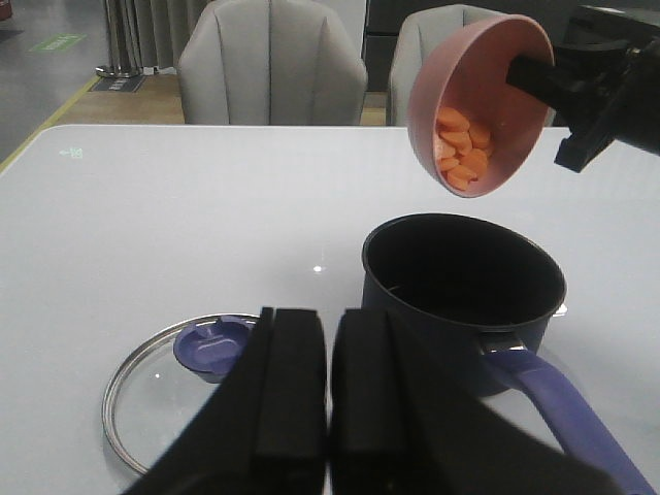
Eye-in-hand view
Operator: What distance is the spot at [287, 83] from the camera at in cm?
Robot: Its depth is about 137.2 cm.
Operator: Need to know the nearer one: the spot at [152, 333] or the spot at [456, 479].
Robot: Pretty sure it's the spot at [456, 479].
Operator: The spot at [426, 238] — depth in cm?
Robot: Looks like 51.1 cm.
Operator: Looking at this photo, what's the depth of the spot at [576, 110] in cm?
Robot: The depth is 36.3 cm.
Operator: How far away from the viewer does the spot at [289, 211] sit in cm?
Robot: It's 67.4 cm away.
